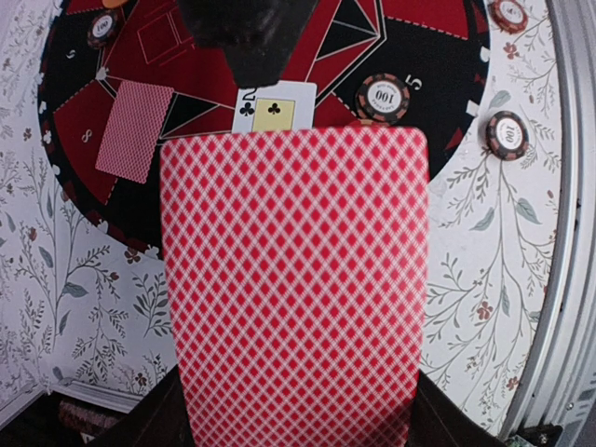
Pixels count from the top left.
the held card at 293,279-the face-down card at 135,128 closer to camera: held card
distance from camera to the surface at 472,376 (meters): 0.232
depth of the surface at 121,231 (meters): 0.257
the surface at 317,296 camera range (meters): 0.071
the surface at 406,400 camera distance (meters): 0.072
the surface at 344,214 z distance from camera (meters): 0.068
